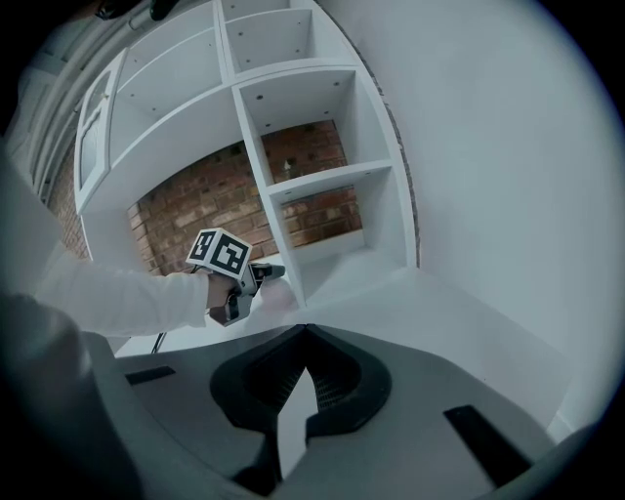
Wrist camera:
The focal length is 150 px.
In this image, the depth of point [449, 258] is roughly 47.6 centimeters.
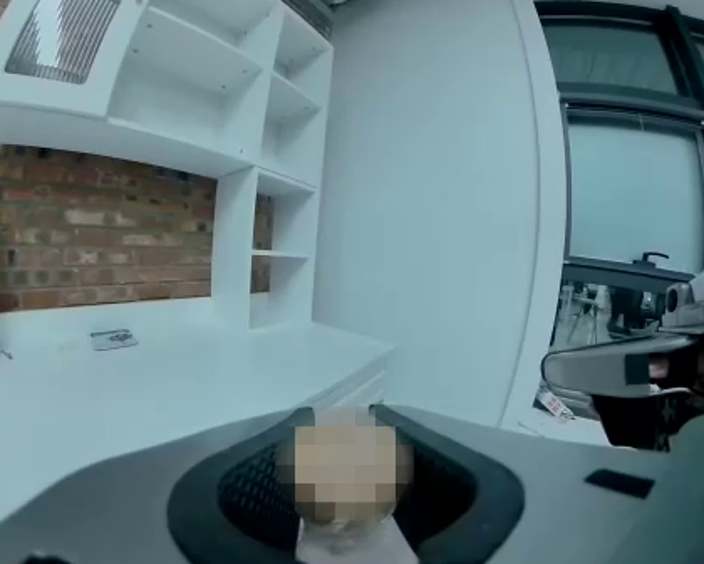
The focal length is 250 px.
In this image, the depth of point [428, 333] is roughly 101.4 centimeters.
